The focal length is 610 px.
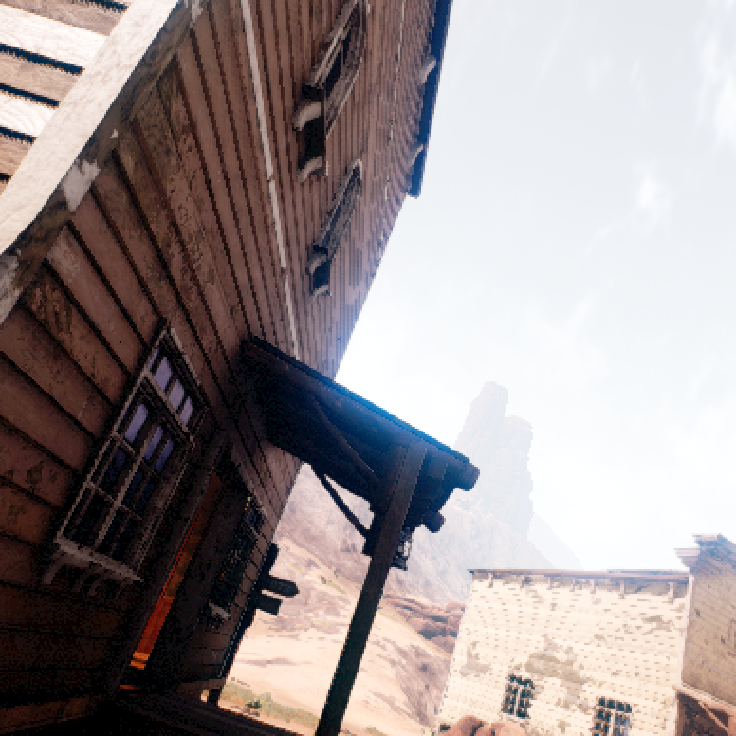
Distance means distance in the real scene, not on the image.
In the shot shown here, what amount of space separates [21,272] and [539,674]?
2218 centimetres

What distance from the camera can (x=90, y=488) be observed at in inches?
145

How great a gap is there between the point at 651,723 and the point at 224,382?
57.5 ft

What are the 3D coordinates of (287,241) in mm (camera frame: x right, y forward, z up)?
(-763, 6033, 1165)

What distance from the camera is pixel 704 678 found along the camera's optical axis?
658 inches

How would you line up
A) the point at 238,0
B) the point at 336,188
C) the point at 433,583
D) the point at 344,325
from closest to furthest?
the point at 238,0 → the point at 336,188 → the point at 344,325 → the point at 433,583

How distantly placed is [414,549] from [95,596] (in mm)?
74072

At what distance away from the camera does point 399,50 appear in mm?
8370

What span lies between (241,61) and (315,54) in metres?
1.49

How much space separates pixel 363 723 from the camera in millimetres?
21789

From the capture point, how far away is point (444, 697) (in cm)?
2326

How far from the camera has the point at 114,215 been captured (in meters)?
3.11

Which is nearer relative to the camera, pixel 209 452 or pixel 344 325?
pixel 209 452

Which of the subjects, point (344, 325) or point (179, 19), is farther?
point (344, 325)

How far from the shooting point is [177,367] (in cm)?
441

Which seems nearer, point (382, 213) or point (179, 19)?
point (179, 19)

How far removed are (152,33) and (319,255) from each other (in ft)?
13.3

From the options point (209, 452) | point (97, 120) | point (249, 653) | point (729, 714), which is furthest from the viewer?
point (249, 653)

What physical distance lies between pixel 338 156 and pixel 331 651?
104ft

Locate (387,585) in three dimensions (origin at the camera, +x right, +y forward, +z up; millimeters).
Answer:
(1936, 56345, -21116)

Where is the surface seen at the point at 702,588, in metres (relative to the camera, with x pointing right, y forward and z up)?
(10.31, 17.62, -6.84)

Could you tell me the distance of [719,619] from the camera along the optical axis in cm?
1773

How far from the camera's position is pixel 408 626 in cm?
4649
